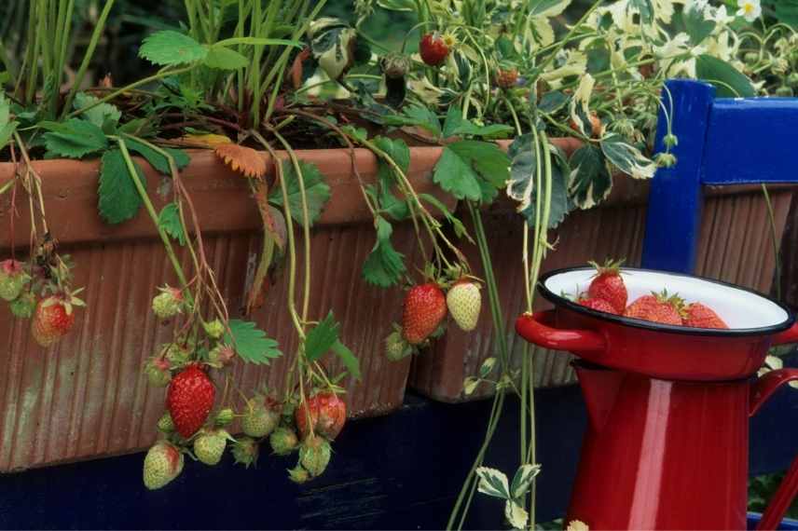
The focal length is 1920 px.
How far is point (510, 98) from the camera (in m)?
1.296
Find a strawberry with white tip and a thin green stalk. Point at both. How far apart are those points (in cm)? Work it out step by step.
Strawberry with white tip: at (464, 304), depth ≈ 106.5 cm
Thin green stalk: at (154, 220), depth ≈ 101.7 cm
Difference across the image ≈ 17.2 cm
Depth difference = 106.5 - 101.7 = 4.8 cm
Straight-line distance = √(difference across the image² + depth difference²) = √(17.2² + 4.8²) = 17.9 cm
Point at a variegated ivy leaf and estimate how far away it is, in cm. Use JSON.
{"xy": [529, 181], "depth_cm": 116.7}
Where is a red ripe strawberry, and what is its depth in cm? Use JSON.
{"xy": [190, 400], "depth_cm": 97.6}
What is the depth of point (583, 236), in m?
1.286
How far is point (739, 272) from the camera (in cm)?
140.8
